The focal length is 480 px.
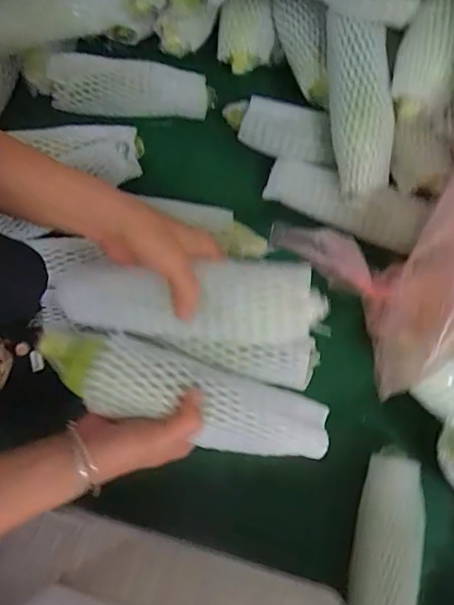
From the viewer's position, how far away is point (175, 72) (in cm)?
60.9

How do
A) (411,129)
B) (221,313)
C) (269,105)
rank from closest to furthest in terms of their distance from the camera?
(221,313)
(411,129)
(269,105)

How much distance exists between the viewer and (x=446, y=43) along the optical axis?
0.48 metres

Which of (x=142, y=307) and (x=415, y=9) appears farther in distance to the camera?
(x=415, y=9)

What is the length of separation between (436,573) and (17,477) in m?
0.44

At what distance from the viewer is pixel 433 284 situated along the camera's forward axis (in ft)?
1.49

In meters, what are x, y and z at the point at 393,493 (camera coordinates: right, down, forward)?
(0.168, 0.193, 0.486)

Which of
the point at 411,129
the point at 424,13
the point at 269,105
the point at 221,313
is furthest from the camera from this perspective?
the point at 269,105

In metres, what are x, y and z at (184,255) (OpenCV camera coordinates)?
(-0.033, -0.036, 0.370)

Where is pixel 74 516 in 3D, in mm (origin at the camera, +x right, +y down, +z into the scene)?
(-141, 198, 446)

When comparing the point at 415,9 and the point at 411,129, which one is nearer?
the point at 415,9

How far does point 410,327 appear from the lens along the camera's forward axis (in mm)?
451

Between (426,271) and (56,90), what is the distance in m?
0.49

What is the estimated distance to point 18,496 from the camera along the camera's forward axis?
361mm

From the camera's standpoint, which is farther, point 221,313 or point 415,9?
point 415,9

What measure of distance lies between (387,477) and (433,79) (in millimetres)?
414

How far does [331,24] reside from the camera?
0.52 meters

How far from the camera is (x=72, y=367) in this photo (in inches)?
15.80

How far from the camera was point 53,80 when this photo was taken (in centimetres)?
60.6

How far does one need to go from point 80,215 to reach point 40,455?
0.619 feet

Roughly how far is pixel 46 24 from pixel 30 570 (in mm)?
616

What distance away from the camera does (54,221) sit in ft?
1.25

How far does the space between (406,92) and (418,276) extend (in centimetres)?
21.0
